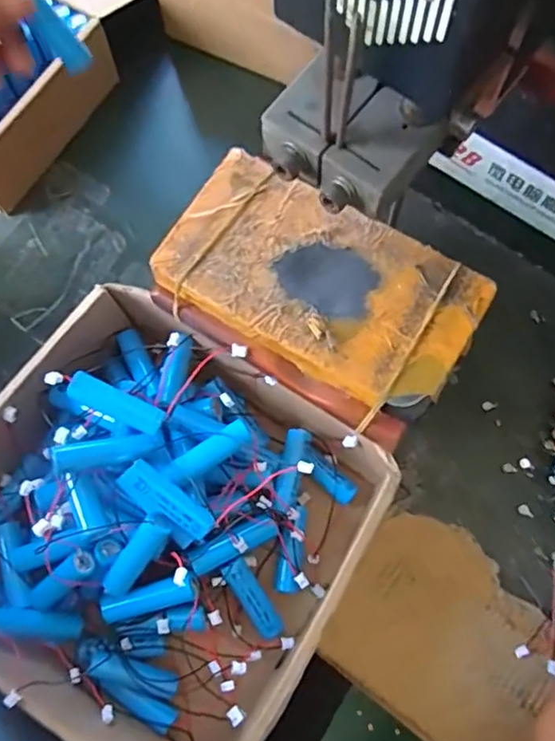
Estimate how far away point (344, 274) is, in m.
0.284
